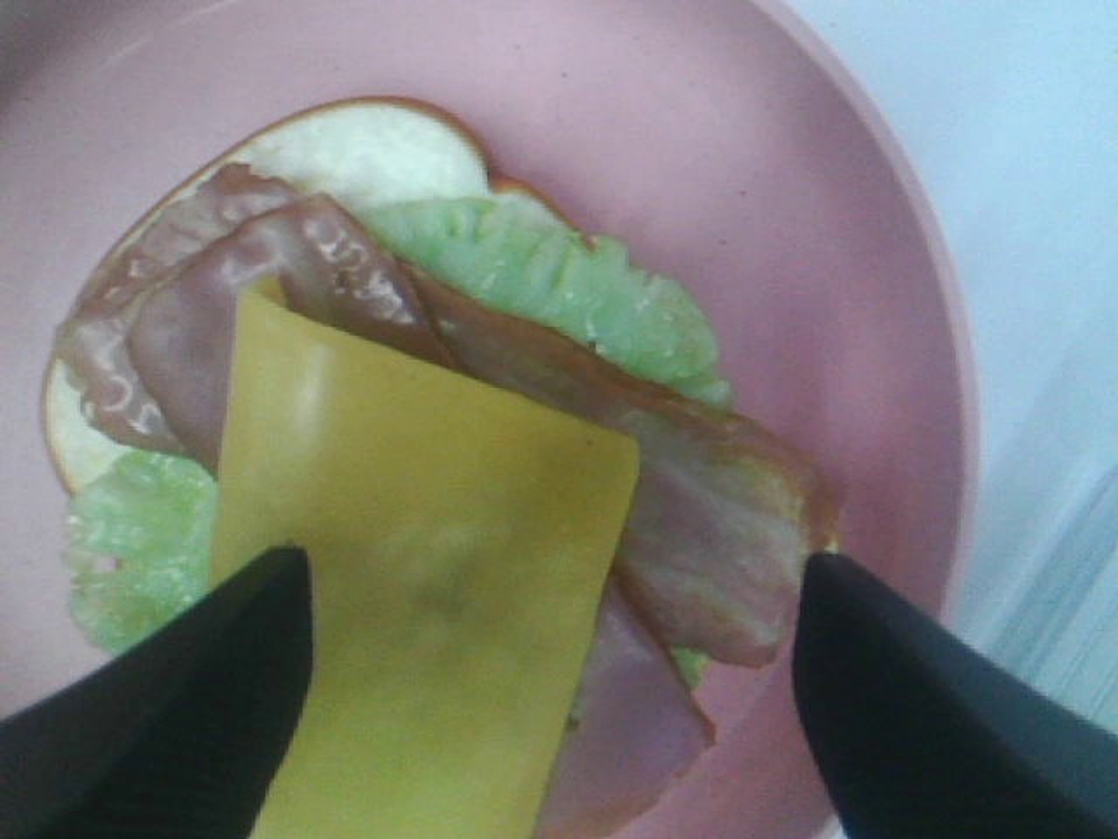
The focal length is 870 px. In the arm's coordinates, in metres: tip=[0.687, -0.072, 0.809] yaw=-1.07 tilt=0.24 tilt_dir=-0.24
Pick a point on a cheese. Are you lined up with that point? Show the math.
Cheese: at (456, 507)
Going straight down, the gripper lands at: (544, 576)
Error right in the picture ~ -0.013 m
Error up in the picture ~ 0.012 m
Picture right, in the arm's axes = (cos(yaw), sin(yaw)) = (cos(-1.07), sin(-1.07)) = (0.480, -0.877)
Picture up, in the arm's axes = (-sin(yaw), cos(yaw)) = (0.877, 0.480)
Move = error right * picture right + error up * picture up = -0.013 * (0.480, -0.877) + 0.012 * (0.877, 0.480) = (0.004, 0.017) m
Target = tip + move = (0.687, -0.072) + (0.004, 0.017) = (0.691, -0.055) m
Length of the move = sqrt(0.004**2 + 0.017**2) = 0.017 m
Lined up (within 0.02 m)? 0.017 < 0.02, so yes
